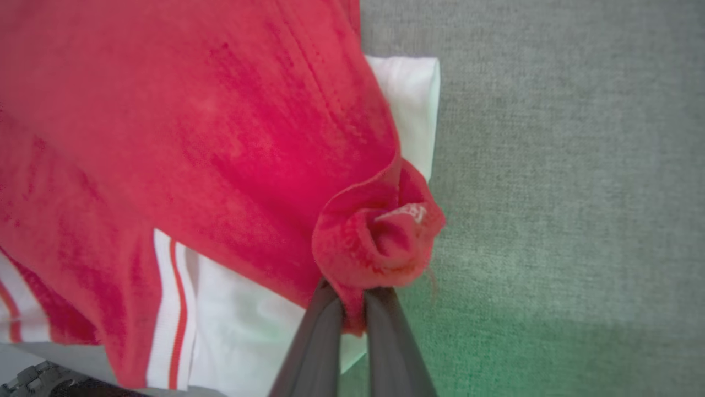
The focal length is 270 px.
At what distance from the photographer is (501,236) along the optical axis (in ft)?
0.305

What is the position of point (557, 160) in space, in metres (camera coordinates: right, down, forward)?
(0.068, -0.012, 0.089)

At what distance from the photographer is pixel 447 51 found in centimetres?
9.6

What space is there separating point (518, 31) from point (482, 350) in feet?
0.367

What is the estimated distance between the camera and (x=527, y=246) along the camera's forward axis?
0.092 meters

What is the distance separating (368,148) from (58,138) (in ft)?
0.457

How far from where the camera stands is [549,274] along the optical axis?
0.090 metres

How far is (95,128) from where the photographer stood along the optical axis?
11.5 centimetres

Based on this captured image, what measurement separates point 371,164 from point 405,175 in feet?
0.041

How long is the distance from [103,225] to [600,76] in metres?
0.207

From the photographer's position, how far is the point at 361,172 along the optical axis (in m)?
0.096

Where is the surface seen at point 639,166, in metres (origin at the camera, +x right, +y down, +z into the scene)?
(0.093, -0.010, 0.084)

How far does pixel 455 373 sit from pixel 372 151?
8.3cm

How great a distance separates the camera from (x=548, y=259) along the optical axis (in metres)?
0.091

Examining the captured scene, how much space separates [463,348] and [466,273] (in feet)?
0.087

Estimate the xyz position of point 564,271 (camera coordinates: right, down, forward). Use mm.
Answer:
(72, 25, 90)

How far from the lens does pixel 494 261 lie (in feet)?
0.306

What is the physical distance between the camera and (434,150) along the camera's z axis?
0.096 m
